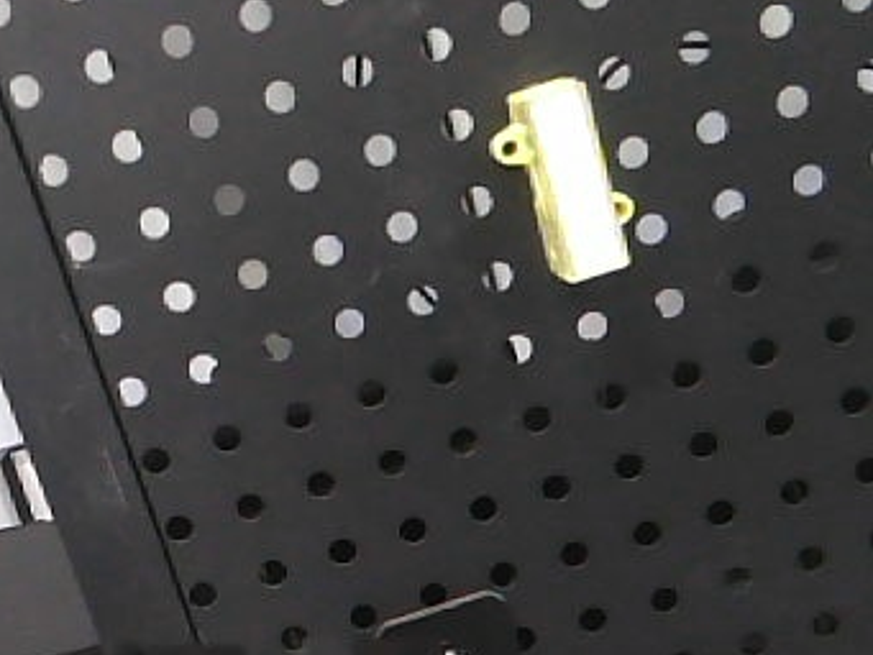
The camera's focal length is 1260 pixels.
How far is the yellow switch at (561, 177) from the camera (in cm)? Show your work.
Actual size: about 3.8 cm
Opposite edges: (525, 87), (600, 274)
Size in the image = sqrt((600 - 525)^2 + (274 - 87)^2) = 201 px
Distance = focal length * actual size / size in the image = 1260 * 3.8 / 201 = 23.8 cm
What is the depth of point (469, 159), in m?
0.25
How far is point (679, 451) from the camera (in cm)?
26.9
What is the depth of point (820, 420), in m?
0.27
